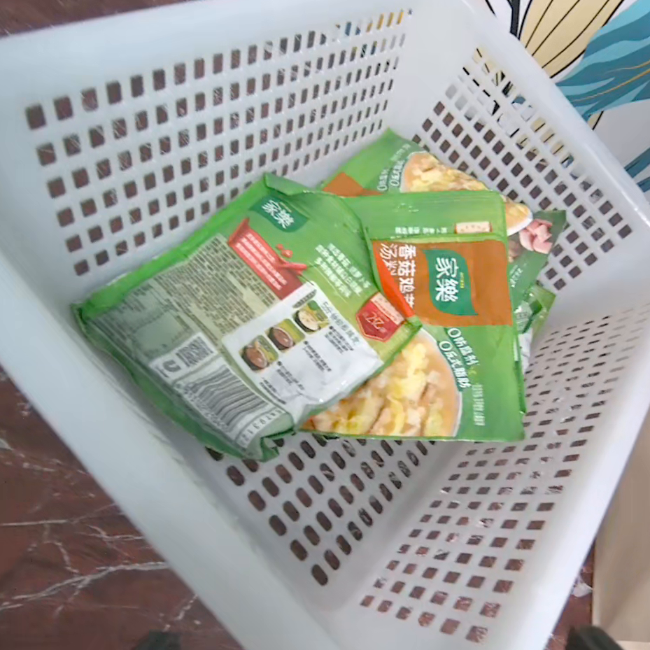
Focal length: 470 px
The green packet near column 254, row 322 measures 14.0 cm across.
In reality, the white basket is 26.4 cm wide.
